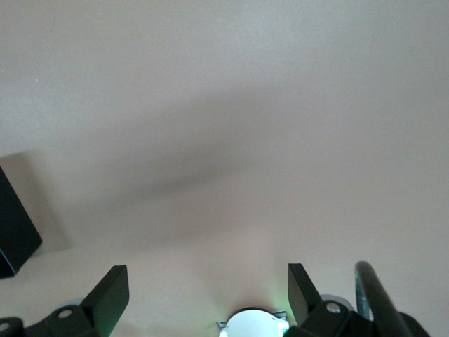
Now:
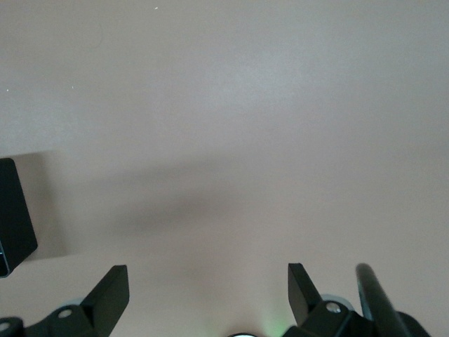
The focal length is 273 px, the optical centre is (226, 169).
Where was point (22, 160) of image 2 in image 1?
[7, 163]
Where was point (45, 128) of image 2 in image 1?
[20, 127]
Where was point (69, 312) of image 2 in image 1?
on the gripper
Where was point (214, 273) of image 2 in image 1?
[216, 255]
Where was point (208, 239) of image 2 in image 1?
[206, 223]
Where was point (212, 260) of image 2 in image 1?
[213, 244]
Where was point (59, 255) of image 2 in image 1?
[64, 248]
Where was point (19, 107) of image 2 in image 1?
out of view
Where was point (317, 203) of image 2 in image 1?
[320, 180]
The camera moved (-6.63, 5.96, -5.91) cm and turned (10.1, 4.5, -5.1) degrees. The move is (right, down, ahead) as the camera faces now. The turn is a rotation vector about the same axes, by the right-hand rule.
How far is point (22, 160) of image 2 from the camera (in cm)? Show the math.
Match in image 1: (7, 163)
Lens distortion: small
Corrected for the turn = (7, 163) rotated by (-10.1, -4.5, 5.1) degrees = (-33, 191)
Disparity in x = -33 - 22 = -55 px
Pixels from centre = -33 - 226 = -259 px
Depth = (focal length * move right - pixels from centre * move ahead) / disparity = (273 * (-6.63) - (-259) * (-5.91)) / (-55) = (-1809.99 - 1530.69) / (-55) = -3340.68 / (-55) = 60.7 cm
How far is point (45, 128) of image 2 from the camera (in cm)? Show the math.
Match in image 1: (20, 127)
Lens distortion: small
Corrected for the turn = (20, 127) rotated by (-10.1, -4.5, 5.1) degrees = (-9, 154)
Disparity in x = -9 - 45 = -54 px
Pixels from centre = -9 - 226 = -235 px
Depth = (focal length * move right - pixels from centre * move ahead) / disparity = (273 * (-6.63) - (-235) * (-5.91)) / (-54) = (-1809.99 - 1388.85) / (-54) = -3198.84 / (-54) = 59.2 cm
